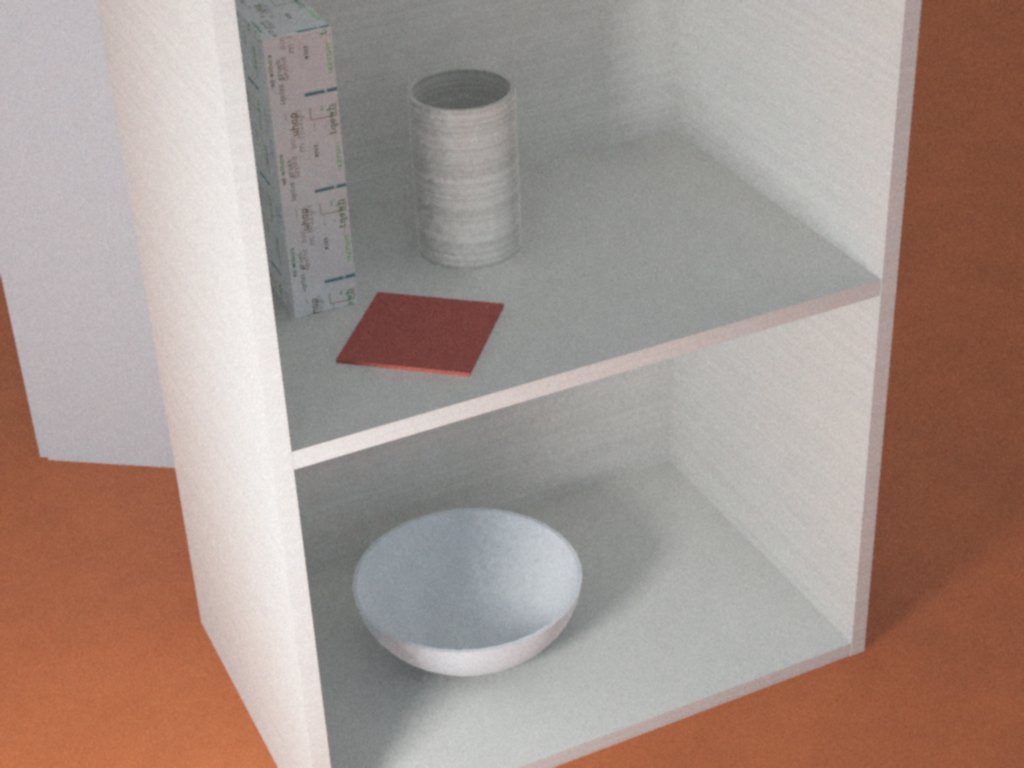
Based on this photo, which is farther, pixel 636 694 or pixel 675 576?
pixel 675 576

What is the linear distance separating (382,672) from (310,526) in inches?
5.27

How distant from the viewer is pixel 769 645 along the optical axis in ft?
4.171

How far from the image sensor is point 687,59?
1.262m

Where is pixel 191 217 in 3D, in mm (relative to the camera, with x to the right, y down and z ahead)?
(-177, -92, 996)

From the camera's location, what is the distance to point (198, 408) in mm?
1124

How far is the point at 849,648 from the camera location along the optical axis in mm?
1272

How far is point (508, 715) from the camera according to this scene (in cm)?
122.2

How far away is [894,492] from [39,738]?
676 millimetres

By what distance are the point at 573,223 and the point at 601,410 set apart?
9.92 inches

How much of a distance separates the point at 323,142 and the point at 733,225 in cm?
28.8

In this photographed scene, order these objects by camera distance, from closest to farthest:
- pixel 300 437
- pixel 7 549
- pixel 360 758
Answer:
pixel 300 437, pixel 360 758, pixel 7 549

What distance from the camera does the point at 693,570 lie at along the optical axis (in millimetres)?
1345

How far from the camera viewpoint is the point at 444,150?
110.0cm

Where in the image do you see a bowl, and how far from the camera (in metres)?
[467,590], 1.326 metres

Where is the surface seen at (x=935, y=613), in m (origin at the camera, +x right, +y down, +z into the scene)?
(0.307, 0.166, 1.311)

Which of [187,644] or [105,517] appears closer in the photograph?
[187,644]

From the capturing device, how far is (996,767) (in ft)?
3.870
